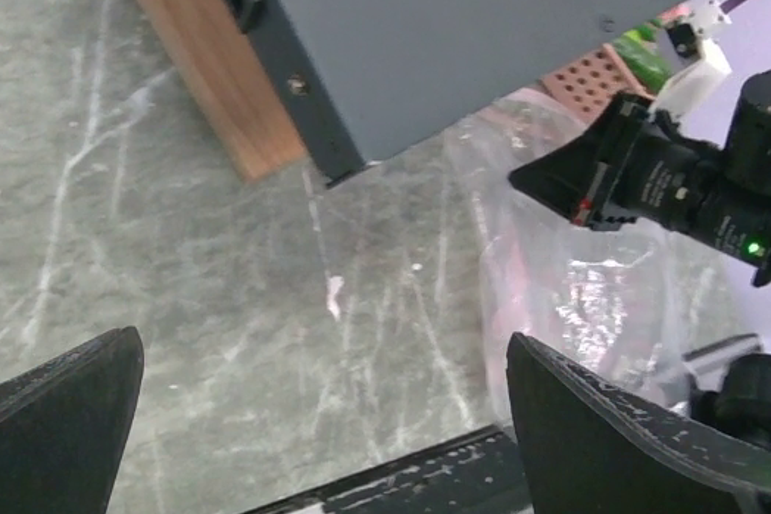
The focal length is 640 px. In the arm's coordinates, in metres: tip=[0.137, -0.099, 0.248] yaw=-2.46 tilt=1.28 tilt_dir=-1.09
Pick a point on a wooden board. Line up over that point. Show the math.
Wooden board: at (187, 22)
Going straight down, the gripper lands at: (81, 422)
Gap right in the image ≈ 0.027 m
Gap up in the image ≈ 0.259 m
Image right, in the arm's axes = (cos(yaw), sin(yaw)) = (cos(-2.46), sin(-2.46)) = (-0.777, -0.630)
Image up, in the arm's axes = (-sin(yaw), cos(yaw)) = (0.630, -0.777)
Move = gap right × image right + gap up × image up = 0.027 × (-0.777, -0.630) + 0.259 × (0.630, -0.777) = (0.142, -0.218) m
Target = tip + move = (0.137, -0.099) + (0.142, -0.218) = (0.279, -0.317) m
Distance to move = √(0.142² + (-0.218)²) = 0.260 m
Lined up to begin with (within 0.02 m)? 0.260 ≥ 0.02, so no
